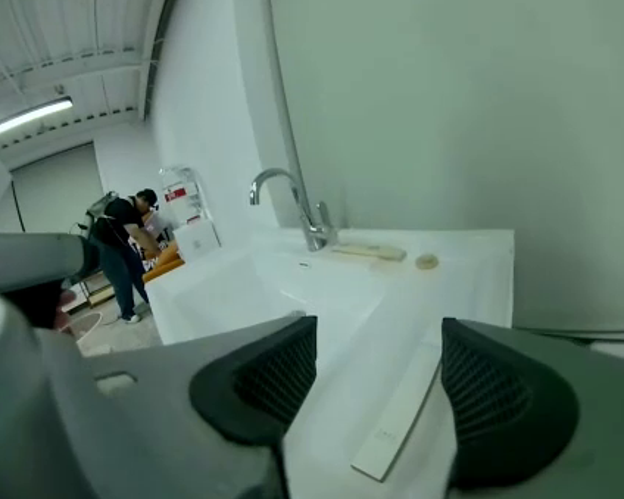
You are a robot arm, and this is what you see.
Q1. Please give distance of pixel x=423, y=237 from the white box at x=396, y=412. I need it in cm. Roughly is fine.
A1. 36 centimetres

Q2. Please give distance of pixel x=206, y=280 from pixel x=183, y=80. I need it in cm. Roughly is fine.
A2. 142 centimetres

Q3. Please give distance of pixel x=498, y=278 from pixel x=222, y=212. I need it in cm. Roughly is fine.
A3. 143 centimetres

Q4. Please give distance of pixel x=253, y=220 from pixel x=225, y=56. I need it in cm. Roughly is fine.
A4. 72 centimetres

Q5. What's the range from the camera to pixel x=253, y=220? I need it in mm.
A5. 1052 millimetres

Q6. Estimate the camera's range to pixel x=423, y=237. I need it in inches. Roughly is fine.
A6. 18 inches

